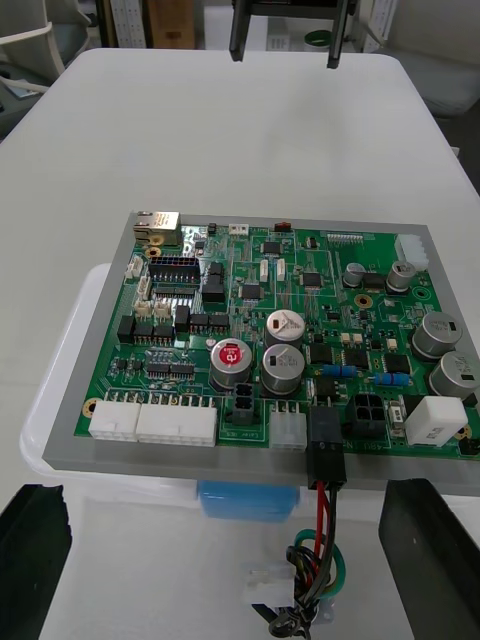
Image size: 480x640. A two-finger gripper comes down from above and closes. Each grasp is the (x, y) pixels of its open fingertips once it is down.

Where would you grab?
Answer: [[171, 289], [179, 252]]

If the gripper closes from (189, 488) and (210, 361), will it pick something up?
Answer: No

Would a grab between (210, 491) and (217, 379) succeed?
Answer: No

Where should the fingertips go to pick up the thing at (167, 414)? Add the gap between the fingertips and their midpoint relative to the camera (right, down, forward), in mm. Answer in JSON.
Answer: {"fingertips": [[146, 471], [163, 388]], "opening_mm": 36, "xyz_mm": [-33, 45, 161]}

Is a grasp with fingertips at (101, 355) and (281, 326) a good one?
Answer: No

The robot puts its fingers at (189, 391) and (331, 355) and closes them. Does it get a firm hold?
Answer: Yes

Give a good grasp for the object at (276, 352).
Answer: [[169, 412], [348, 371]]

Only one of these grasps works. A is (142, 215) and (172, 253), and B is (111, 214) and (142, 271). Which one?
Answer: A

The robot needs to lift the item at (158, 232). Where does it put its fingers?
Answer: [[118, 227], [200, 238]]

